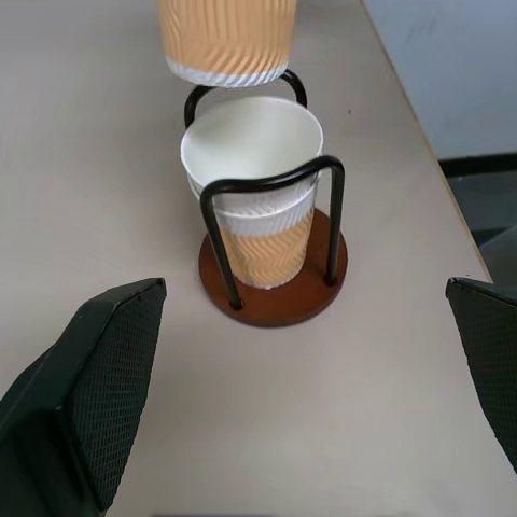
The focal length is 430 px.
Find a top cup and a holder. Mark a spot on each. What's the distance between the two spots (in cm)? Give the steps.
Top cup: at (229, 43), depth ≈ 16.1 cm
Holder: at (289, 304), depth ≈ 27.0 cm
Gap across the image ≈ 11.5 cm
Depth gap = 27.0 − 16.1 = 10.9 cm
Straight-line distance = √(gap across the image² + depth gap²) = √(11.5² + 10.9²) = 15.8 cm
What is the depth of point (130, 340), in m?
0.081
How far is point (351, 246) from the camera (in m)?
0.303
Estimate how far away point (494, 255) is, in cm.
44.4
